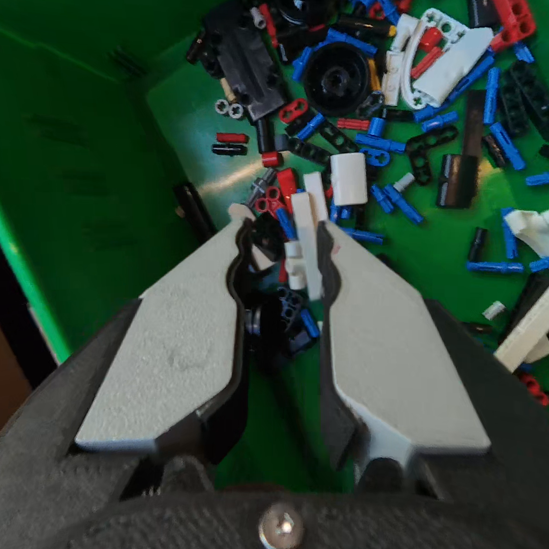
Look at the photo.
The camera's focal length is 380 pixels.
depth difference (the green bin at (76, 0) farther than point (132, 351)): 0.069 m
depth to point (231, 300): 0.094 m
point (255, 412) depth from viewpoint: 0.200 m
point (541, 73) camera range: 0.161 m
measured distance the green bin at (76, 0) to point (231, 300): 0.145 m
point (468, 20)–point (132, 351) distance: 0.197 m
3D distance between point (255, 412) and point (265, 124): 0.146 m
